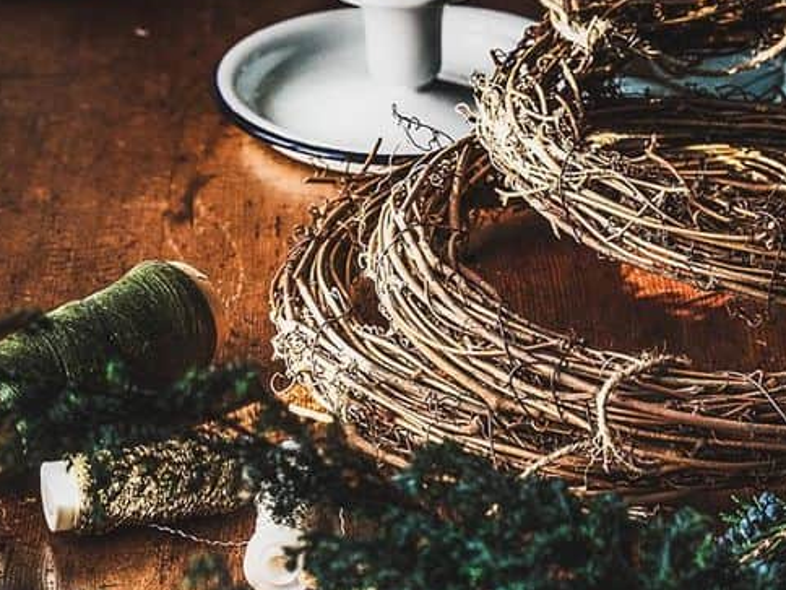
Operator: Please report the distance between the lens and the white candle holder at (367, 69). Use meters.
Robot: Roughly 1.253 m.
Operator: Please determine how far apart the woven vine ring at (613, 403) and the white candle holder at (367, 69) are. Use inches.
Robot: Somewhere around 11.8 in.
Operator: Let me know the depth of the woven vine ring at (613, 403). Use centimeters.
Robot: About 97.8 cm from the camera.
